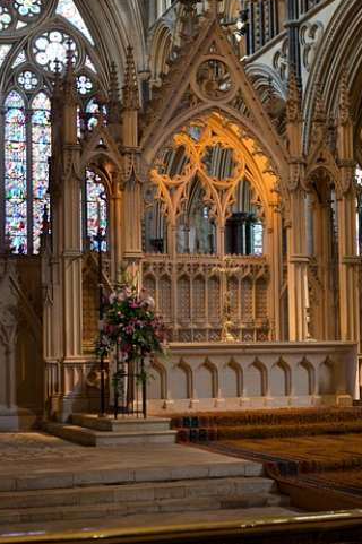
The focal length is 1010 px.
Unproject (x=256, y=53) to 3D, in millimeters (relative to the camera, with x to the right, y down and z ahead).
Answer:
(1627, -4709, 21974)

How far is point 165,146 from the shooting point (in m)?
12.1

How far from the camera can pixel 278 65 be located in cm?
2110

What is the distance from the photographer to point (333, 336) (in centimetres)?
1321

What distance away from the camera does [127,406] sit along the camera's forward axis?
11.1 meters

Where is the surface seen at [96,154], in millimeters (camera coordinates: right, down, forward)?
(-979, -1367, 11874)

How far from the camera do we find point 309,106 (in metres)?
19.9

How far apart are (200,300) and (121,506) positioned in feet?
18.2

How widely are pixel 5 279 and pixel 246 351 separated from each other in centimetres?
316

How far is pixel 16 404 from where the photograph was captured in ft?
40.9

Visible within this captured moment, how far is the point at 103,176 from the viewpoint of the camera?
480 inches

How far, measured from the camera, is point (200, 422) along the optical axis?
10.6 metres

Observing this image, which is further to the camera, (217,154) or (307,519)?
(217,154)

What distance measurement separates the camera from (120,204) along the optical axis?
39.5 feet

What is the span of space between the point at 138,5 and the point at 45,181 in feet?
17.3

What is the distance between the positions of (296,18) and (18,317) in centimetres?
1037

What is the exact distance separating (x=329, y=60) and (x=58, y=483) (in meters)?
13.6

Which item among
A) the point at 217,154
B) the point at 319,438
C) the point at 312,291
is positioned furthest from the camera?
the point at 217,154

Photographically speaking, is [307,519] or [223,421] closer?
[307,519]

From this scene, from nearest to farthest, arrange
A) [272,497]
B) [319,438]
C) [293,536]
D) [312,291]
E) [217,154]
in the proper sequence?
[293,536]
[272,497]
[319,438]
[312,291]
[217,154]

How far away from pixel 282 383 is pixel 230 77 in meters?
3.80

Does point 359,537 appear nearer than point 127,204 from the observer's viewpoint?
Yes

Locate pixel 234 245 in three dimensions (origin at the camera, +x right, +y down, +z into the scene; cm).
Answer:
(105, -51, 1983)
